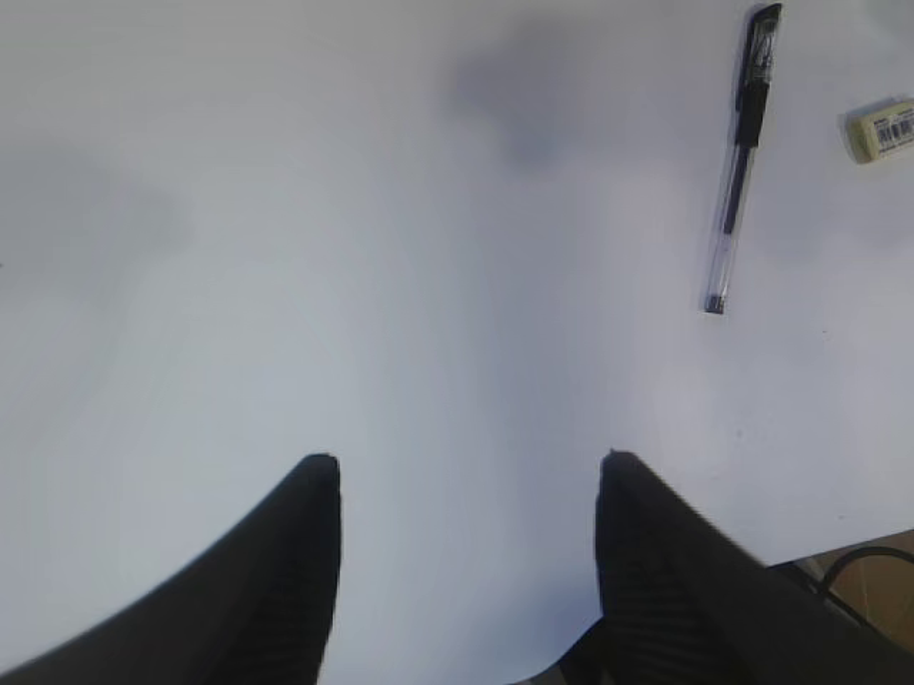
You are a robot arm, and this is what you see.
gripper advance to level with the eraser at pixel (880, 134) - 0.257 m
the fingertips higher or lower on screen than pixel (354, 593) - Higher
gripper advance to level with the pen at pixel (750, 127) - 0.254 m
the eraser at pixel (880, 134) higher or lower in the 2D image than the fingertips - Higher
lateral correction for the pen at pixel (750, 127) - Right
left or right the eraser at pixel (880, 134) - Right
